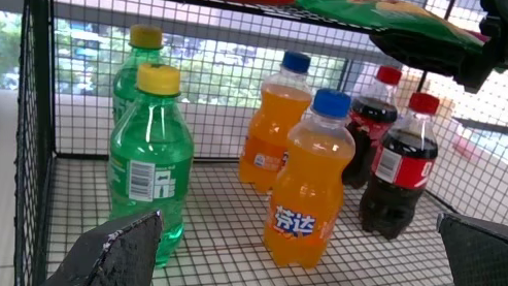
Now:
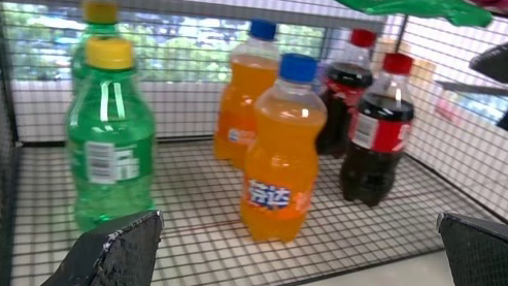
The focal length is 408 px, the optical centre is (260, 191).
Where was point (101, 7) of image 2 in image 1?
[148, 34]
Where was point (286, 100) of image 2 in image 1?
[319, 133]
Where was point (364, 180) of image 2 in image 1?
[384, 212]
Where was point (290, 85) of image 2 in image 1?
[323, 119]
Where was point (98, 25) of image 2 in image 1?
[142, 49]
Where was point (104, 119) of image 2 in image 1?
[148, 140]
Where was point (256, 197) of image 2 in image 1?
[281, 223]
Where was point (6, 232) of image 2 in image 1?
[41, 240]
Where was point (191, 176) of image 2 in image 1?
[215, 196]
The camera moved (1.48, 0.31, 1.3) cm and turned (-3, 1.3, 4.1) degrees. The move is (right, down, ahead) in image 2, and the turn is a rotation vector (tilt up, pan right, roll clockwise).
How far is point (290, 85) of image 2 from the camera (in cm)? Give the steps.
In image 1: (323, 119)
Lens distortion: small
Corrected for the turn = (323, 119) rotated by (3, -1.3, -4.1) degrees = (308, 93)
Parallax in x = 308 - 290 = 18 px
Pixels from centre = 308 - 260 = 48 px
Depth = (focal length × move right - pixels from centre × move ahead) / parallax = (408 × 1.48 - 48 × 1.3) / 18 = (603.84 - 62.4) / 18 = 541.44 / 18 = 30.1 cm
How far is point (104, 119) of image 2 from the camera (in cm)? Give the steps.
In image 1: (148, 140)
Lens distortion: small
Corrected for the turn = (148, 140) rotated by (3, -1.3, -4.1) degrees = (133, 126)
Parallax in x = 133 - 104 = 29 px
Pixels from centre = 133 - 260 = -127 px
Depth = (focal length × move right - pixels from centre × move ahead) / parallax = (408 × 1.48 - (-127) × 1.3) / 29 = (603.84 - (-165.1)) / 29 = 768.94 / 29 = 26.5 cm
